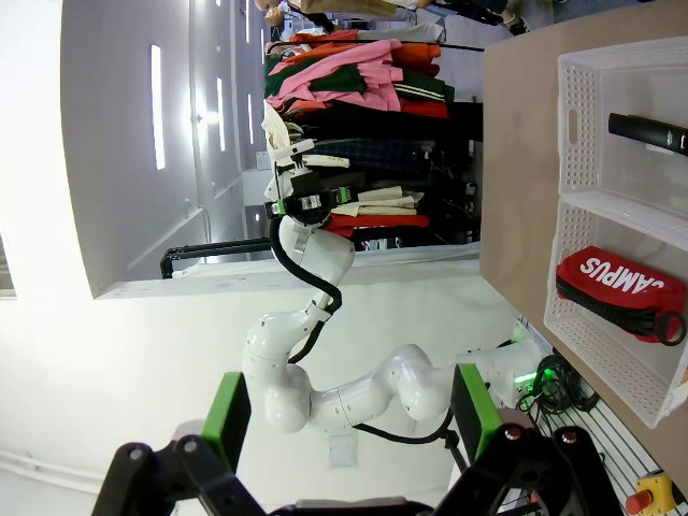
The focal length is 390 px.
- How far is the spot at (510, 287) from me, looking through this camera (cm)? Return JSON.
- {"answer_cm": 84.6}
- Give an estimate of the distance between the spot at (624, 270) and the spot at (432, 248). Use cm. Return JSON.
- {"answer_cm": 202.0}
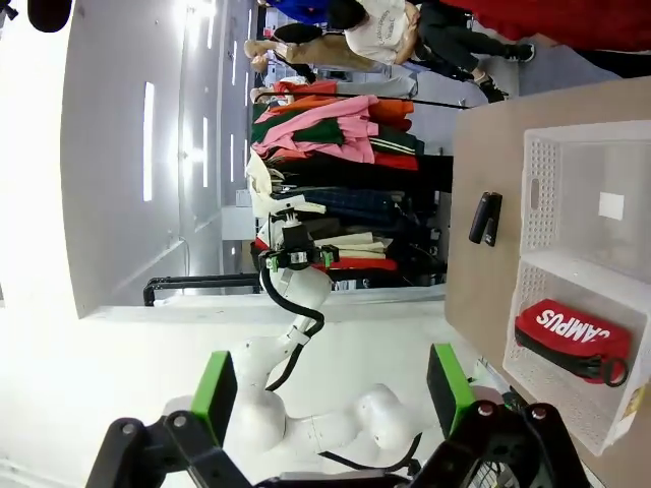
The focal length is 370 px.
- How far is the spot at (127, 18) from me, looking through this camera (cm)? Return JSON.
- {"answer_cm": 198.2}
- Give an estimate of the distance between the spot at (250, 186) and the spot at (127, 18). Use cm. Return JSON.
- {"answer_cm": 164.1}
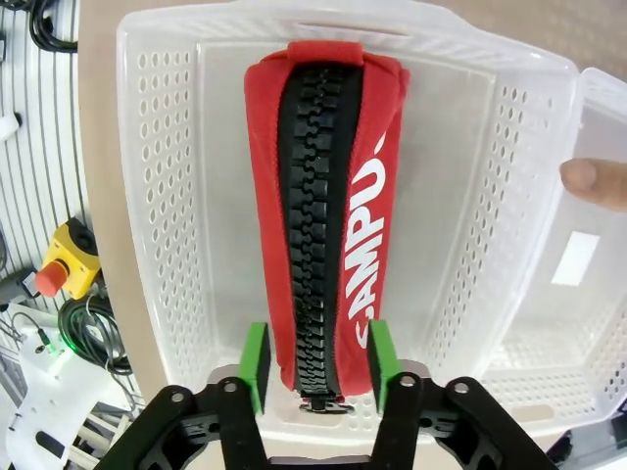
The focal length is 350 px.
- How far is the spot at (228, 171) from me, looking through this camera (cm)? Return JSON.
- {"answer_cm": 23.0}
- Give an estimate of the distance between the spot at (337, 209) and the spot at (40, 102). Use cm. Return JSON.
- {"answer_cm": 44.8}
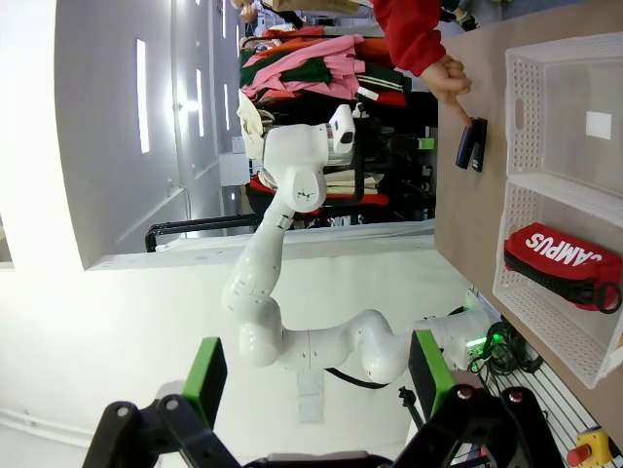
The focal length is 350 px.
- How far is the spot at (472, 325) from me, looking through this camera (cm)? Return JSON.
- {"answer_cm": 92.3}
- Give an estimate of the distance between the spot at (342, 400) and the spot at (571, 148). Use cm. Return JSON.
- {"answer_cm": 198.8}
